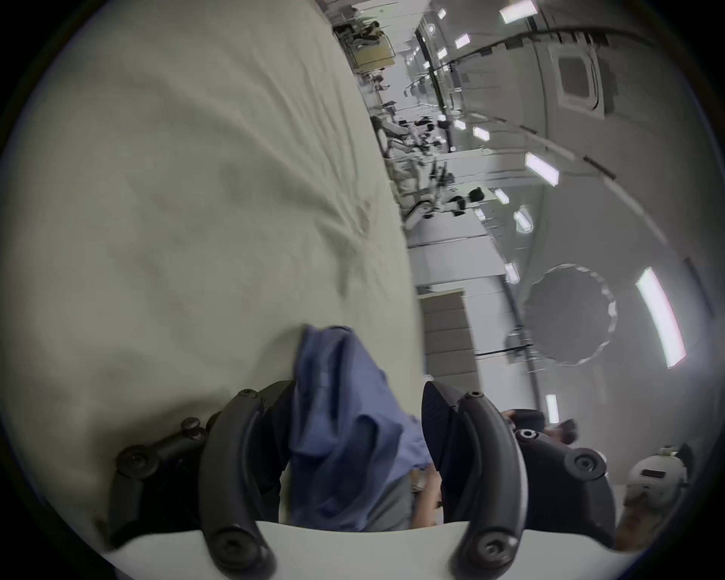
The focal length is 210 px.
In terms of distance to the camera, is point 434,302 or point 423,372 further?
point 434,302

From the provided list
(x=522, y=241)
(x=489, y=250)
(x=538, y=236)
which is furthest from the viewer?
(x=522, y=241)

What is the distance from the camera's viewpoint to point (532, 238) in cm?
644.3

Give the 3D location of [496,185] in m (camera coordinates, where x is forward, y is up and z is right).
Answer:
(5.112, 3.169, 4.013)

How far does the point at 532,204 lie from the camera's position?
5.644 m

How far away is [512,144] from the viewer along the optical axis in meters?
4.694

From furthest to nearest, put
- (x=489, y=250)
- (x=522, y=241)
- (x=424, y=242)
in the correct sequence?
1. (x=522, y=241)
2. (x=424, y=242)
3. (x=489, y=250)

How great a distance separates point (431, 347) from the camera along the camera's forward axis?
1.311m

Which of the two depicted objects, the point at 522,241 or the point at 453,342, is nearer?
the point at 453,342

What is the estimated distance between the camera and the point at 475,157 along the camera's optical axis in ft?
15.454

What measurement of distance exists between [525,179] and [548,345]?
6.226m

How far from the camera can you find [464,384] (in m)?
1.085

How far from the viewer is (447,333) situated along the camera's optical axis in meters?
1.343

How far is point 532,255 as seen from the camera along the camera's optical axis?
21.859 feet

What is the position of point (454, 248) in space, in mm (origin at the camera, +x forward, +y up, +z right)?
(3448, 731, 1591)

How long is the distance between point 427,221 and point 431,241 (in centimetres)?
74.6

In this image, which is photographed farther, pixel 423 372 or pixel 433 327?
pixel 433 327

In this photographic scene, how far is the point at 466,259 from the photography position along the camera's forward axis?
10.514 feet

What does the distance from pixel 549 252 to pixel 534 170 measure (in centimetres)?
362.7

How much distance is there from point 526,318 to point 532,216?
24.073 ft

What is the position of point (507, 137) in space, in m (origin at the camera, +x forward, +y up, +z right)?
(4.689, 4.950, 4.663)

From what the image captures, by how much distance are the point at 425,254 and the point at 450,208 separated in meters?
1.202

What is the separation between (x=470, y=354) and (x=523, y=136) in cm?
715.5
